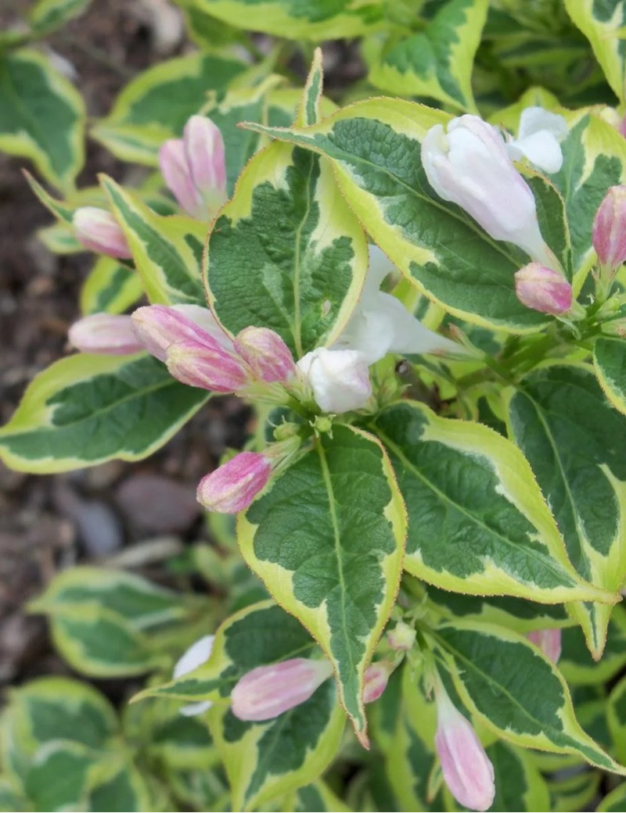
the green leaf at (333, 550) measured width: 1.3 in
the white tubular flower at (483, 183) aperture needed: 0.5 in
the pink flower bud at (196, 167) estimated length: 1.0 in
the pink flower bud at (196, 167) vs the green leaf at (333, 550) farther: The pink flower bud
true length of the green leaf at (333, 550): 2.5 in
